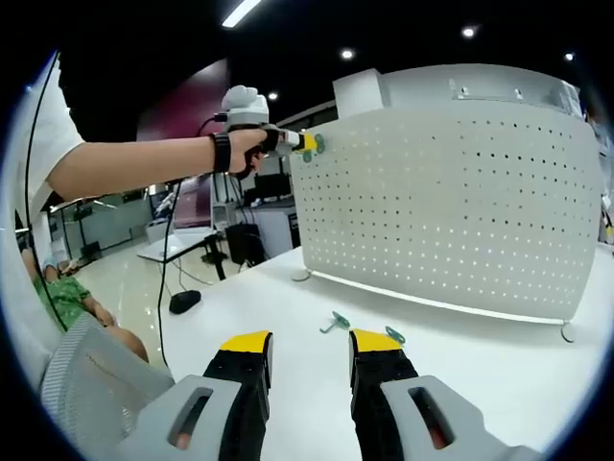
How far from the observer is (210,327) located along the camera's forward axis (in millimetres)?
354

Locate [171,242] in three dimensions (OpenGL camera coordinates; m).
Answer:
(-0.573, -0.022, -0.695)

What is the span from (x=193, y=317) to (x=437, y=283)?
0.523m

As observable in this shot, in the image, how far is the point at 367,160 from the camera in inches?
13.93

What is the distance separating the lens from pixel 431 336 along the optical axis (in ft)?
0.850

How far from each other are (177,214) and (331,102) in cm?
349.9

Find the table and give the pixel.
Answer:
[480, 365]

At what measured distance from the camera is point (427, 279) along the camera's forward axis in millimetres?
335

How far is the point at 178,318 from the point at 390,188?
21.21 inches

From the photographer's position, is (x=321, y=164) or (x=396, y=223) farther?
(x=321, y=164)

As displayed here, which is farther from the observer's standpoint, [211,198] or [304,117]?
[304,117]

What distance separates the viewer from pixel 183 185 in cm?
78.5

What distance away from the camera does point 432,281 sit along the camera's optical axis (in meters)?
0.328

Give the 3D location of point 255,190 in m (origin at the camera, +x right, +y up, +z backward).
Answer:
(-0.818, 0.699, -2.918)

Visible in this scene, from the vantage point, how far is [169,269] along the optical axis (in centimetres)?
283.4

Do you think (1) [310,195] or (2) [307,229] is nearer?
(1) [310,195]

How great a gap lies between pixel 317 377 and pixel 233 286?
0.375 meters

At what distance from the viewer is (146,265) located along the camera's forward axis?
10.258 feet
